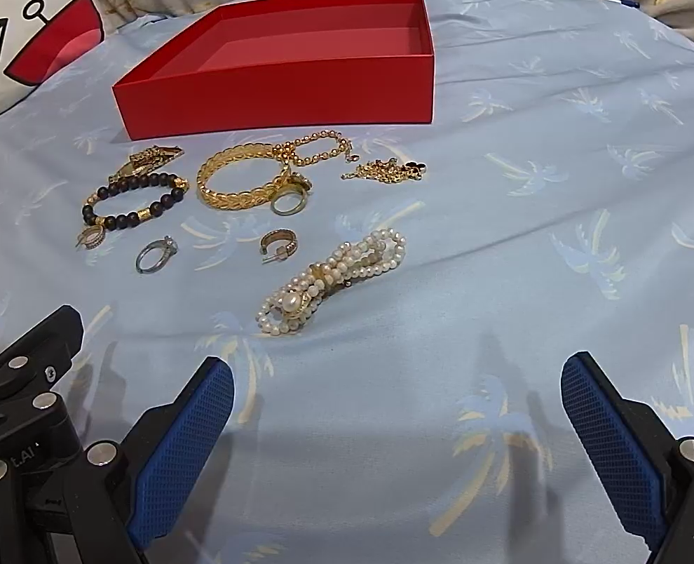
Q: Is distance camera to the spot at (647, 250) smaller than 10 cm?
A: No
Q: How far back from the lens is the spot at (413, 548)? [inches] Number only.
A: 4.4
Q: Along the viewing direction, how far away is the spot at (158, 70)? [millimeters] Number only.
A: 329
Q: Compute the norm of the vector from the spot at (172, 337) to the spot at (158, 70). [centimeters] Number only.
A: 27.5
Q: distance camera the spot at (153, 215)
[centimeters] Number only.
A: 23.5
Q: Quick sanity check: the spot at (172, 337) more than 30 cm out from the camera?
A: No
